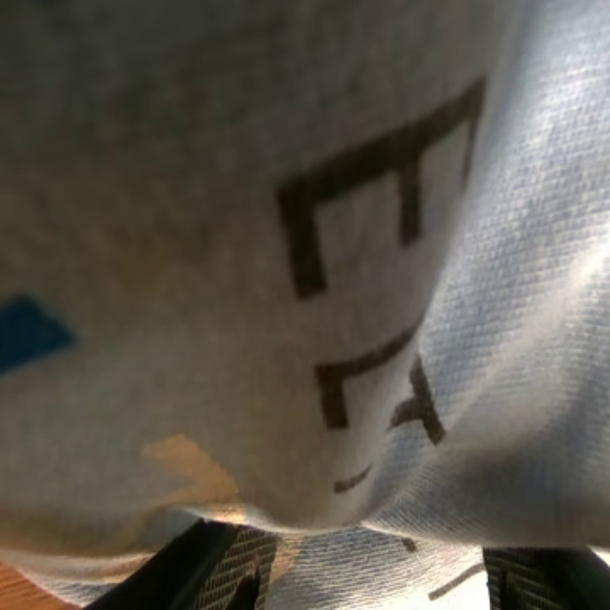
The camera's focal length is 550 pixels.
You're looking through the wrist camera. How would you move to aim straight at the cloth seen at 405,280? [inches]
The planar move that aligns the end effector with the cloth seen at 405,280 is 0.2 inches to the right and 1.8 inches up.
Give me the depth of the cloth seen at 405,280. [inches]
From the look of it, the cloth seen at 405,280 is 2.7 inches from the camera.
